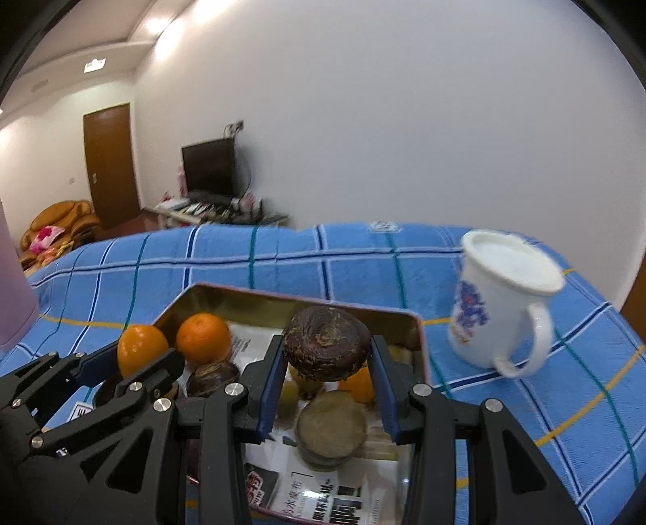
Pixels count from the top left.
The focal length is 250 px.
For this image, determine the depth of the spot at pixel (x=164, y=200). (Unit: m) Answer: about 2.003 meters
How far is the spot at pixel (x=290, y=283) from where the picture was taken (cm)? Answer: about 25.6 centimeters
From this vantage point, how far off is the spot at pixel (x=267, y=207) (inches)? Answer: about 64.1 inches
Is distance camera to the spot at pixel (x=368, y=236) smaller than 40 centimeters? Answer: yep
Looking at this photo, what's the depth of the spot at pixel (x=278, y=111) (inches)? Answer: about 48.6 inches
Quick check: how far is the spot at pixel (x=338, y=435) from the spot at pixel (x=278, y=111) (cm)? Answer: about 159.4 centimeters
